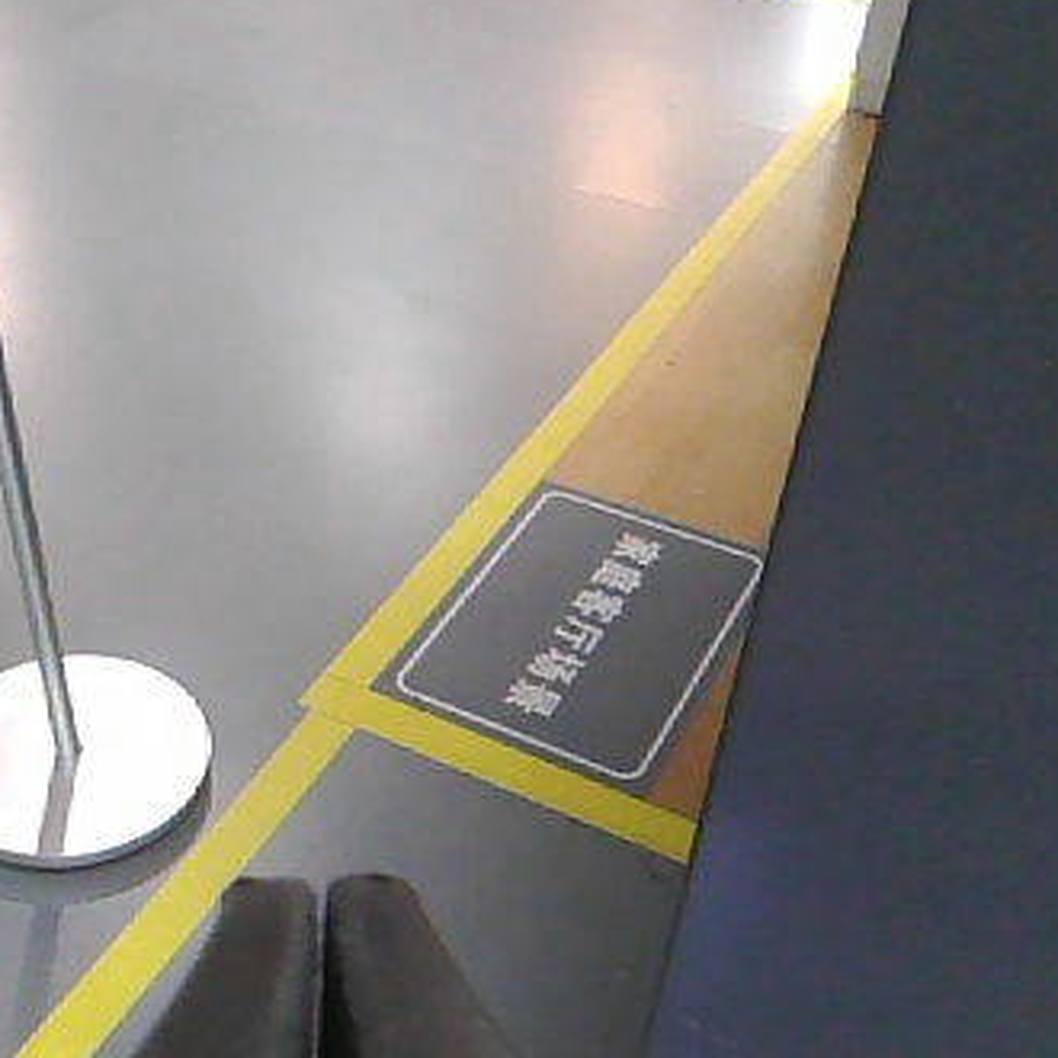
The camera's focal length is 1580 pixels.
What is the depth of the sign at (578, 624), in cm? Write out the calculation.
Real size ≈ 29.9 cm
Edge pixels: (466, 579), (710, 678)
Size in pixels = √((710 − 466)² + (678 − 579)²) = 263 px
Distance = focal length × real size ÷ size in pixels = 1580 × 29.9 ÷ 263 = 179.6 cm
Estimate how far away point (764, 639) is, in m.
0.575
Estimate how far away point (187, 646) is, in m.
1.748
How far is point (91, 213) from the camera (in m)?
2.568
